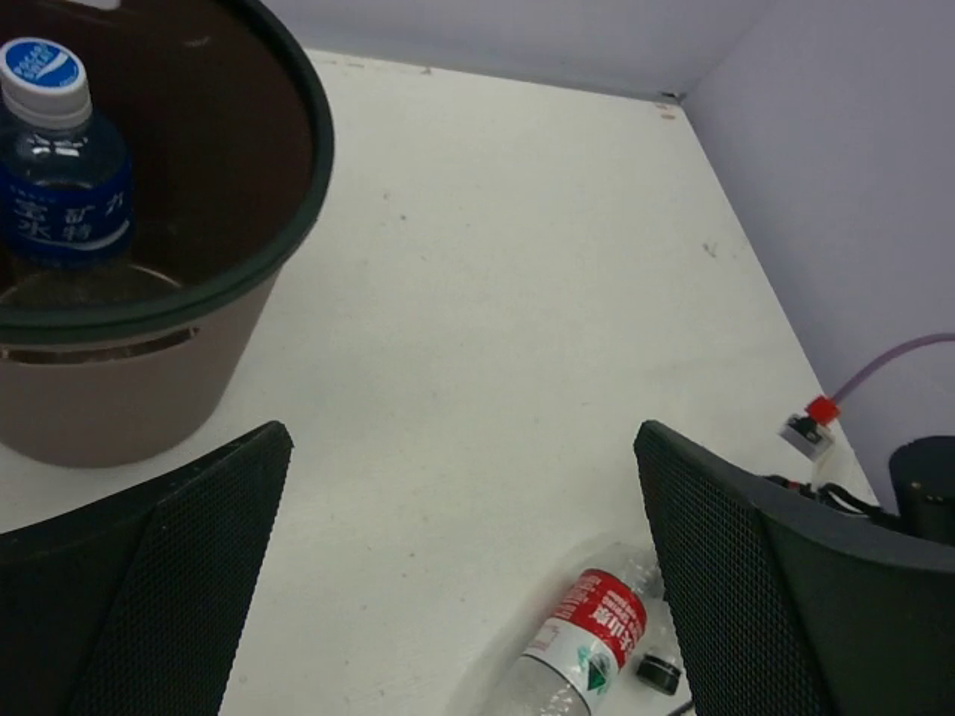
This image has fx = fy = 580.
Measured against the bin located at (149, 373) and the red-labelled bottle located at (590, 634), the gripper tips sit closer to the bin.
